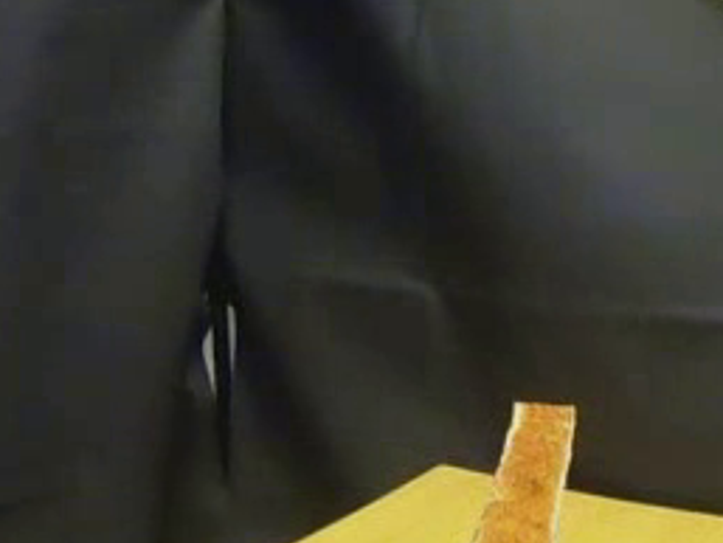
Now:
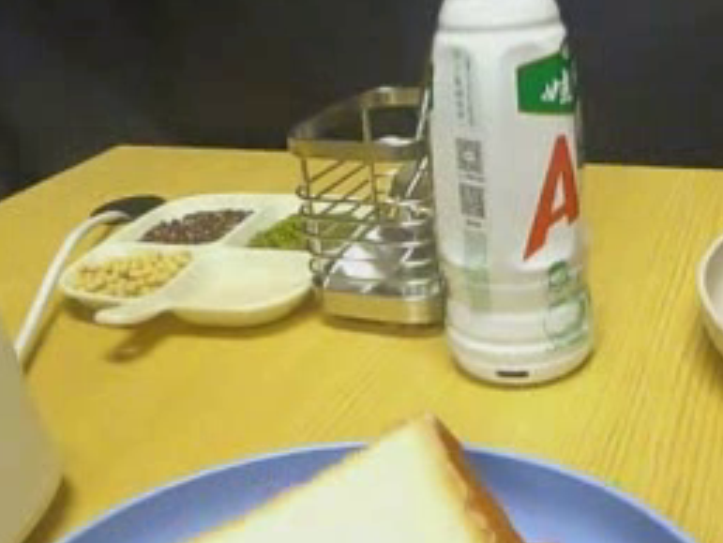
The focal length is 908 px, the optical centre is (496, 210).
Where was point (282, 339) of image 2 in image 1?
out of view
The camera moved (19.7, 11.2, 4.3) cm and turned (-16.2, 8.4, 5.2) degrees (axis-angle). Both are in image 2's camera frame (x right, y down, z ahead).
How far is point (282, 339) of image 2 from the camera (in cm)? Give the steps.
In image 1: out of view, so can't triangulate
Depth ≈ 42.8 cm
